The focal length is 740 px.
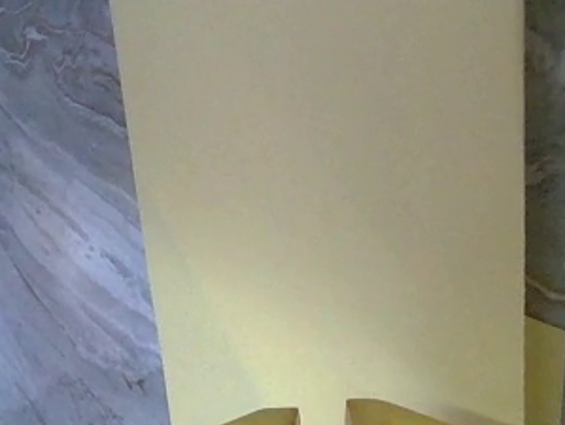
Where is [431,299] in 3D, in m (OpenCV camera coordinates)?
(0.021, 0.012, 0.102)

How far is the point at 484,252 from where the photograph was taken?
0.093 m

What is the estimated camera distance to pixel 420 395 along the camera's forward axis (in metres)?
0.110

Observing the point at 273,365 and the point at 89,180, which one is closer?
the point at 273,365

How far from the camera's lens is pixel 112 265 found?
0.604 ft

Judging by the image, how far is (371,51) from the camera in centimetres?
9.8

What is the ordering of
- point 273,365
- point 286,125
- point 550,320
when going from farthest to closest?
point 273,365 > point 286,125 > point 550,320

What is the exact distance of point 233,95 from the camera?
125 mm

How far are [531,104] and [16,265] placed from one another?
0.632 ft

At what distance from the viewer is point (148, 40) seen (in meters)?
0.140

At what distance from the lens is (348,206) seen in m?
0.111

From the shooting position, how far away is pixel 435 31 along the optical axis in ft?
0.293

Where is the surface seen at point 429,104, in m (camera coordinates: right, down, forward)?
(0.019, -0.014, 0.093)

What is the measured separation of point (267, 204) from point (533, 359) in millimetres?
51

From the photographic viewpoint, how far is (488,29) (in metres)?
0.083

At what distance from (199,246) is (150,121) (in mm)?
27

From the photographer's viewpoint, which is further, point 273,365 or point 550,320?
point 273,365

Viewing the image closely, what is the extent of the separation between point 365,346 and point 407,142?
0.036 meters

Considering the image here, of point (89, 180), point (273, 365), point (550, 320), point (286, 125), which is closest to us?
point (550, 320)

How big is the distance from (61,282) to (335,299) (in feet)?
0.384

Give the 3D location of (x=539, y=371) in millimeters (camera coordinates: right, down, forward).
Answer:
(33, 21, 96)

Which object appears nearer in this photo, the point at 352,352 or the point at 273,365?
the point at 352,352
